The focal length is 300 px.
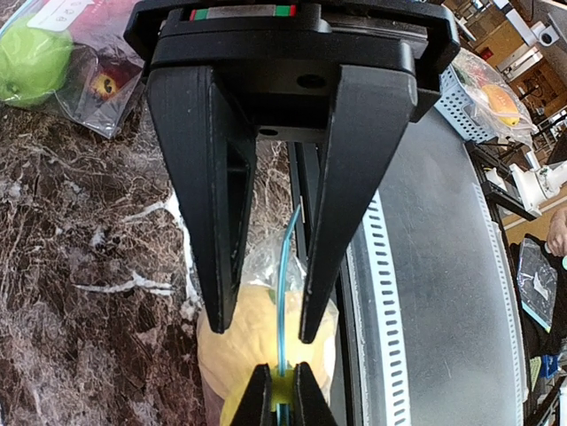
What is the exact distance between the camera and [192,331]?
0.662ft

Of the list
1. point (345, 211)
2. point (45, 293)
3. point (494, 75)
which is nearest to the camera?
point (345, 211)

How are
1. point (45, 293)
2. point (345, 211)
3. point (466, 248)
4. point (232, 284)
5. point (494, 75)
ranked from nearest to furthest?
point (345, 211), point (232, 284), point (45, 293), point (466, 248), point (494, 75)

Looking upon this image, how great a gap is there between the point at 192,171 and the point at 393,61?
5.8 cm

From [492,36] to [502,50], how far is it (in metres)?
0.296

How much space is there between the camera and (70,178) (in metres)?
0.198

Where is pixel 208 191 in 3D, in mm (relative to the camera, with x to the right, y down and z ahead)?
(-17, -6, 77)

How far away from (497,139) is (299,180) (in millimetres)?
619

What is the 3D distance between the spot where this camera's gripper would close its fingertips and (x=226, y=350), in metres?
0.041

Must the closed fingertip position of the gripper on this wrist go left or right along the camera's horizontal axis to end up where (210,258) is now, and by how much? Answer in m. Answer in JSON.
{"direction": "left", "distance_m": 0.021}

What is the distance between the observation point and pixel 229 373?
120 millimetres

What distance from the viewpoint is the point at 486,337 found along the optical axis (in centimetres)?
37.4

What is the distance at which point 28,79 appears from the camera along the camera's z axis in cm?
15.7

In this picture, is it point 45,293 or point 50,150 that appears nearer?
point 45,293

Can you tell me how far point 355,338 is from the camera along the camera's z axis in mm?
262

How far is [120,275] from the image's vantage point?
0.632 feet

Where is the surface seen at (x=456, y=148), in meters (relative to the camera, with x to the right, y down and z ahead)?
(0.394, -0.143, 0.573)

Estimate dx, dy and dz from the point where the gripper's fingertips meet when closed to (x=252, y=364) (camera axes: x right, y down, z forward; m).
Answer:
(-0.012, 0.008, 0.023)

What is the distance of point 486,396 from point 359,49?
1.665ft

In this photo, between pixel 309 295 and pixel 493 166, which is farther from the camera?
pixel 493 166

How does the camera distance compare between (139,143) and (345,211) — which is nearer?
(345,211)

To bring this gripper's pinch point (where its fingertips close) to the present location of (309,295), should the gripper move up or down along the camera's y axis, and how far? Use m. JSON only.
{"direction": "up", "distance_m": 0.032}

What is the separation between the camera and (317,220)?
0.249ft

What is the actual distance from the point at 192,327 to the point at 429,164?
446 millimetres

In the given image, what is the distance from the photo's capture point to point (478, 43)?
11.389 feet

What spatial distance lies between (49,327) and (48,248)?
55 millimetres

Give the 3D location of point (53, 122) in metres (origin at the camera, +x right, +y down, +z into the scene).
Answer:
(-0.192, -0.079, 0.205)
